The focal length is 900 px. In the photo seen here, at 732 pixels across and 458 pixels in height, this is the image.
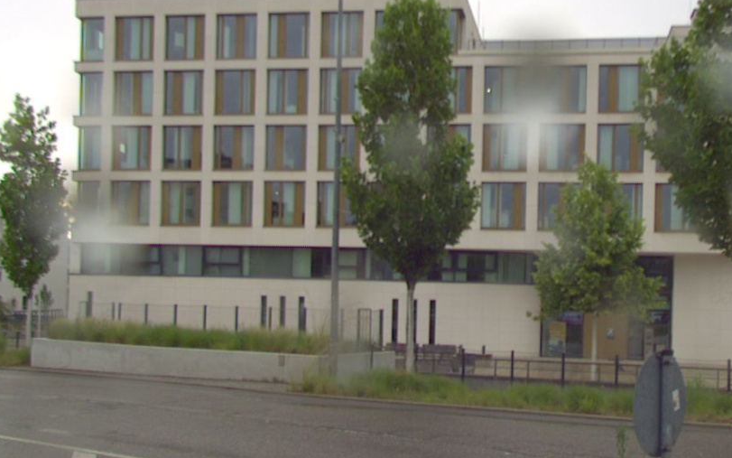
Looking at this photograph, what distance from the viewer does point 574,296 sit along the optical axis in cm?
2721

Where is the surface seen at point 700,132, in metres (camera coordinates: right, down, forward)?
(5.29, -1.49, 13.98)

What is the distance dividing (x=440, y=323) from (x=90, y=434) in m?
41.2

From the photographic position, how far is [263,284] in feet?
178

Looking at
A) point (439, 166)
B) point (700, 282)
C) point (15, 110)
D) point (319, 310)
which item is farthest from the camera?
point (319, 310)

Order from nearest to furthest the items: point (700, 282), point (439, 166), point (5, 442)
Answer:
point (5, 442)
point (439, 166)
point (700, 282)

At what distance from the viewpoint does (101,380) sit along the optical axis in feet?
71.8

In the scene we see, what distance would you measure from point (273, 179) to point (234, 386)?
35437 mm

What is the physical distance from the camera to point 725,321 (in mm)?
49284

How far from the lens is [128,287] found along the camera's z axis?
184 ft

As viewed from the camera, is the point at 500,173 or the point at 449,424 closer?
the point at 449,424

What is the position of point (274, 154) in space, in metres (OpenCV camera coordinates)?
(-5.33, -4.29, 54.78)

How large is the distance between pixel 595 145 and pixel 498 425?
130 ft

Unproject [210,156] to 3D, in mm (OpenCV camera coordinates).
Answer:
(-9183, -4116, 55511)

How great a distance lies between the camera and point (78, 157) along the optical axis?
57.8 metres

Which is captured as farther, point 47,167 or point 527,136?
point 527,136

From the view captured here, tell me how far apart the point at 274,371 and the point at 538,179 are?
33.8 metres

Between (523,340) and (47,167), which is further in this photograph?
(523,340)

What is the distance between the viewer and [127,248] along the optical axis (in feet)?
185

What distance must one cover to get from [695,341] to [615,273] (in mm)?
25187

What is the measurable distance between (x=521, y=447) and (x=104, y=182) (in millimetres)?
50062

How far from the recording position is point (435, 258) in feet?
59.9

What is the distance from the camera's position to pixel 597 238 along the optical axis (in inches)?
1074
